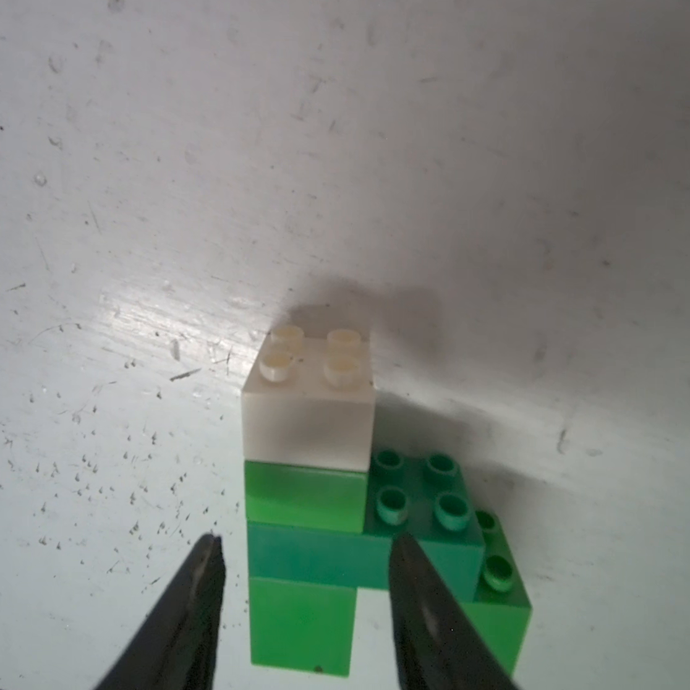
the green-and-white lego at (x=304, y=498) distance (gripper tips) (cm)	1.5
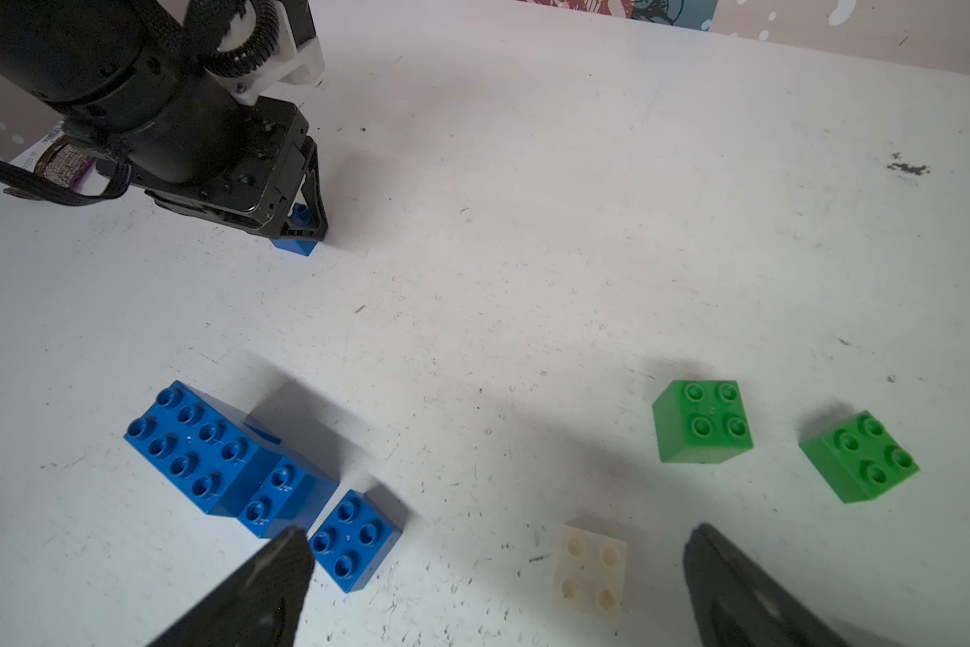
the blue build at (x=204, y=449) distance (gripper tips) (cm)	16.0
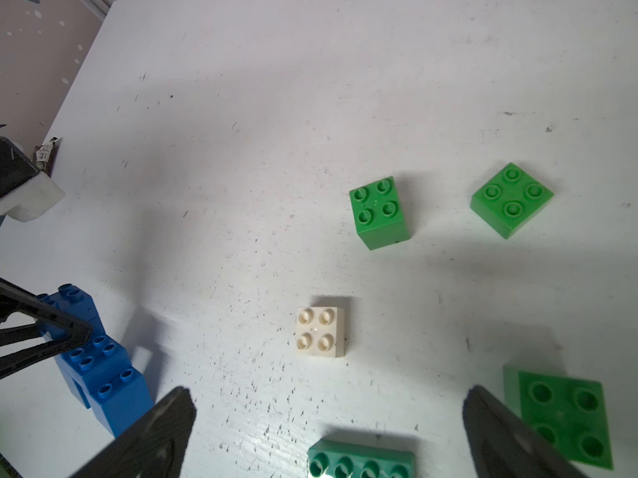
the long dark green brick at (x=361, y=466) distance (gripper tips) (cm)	10.2
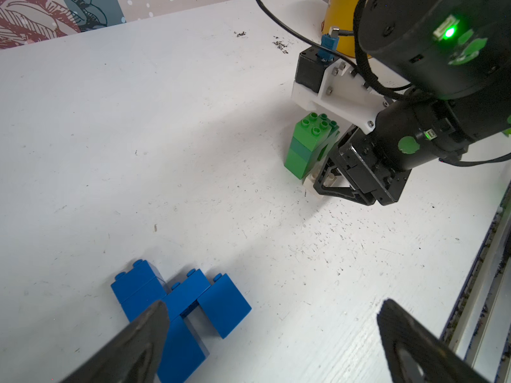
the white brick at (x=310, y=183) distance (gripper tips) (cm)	20.6
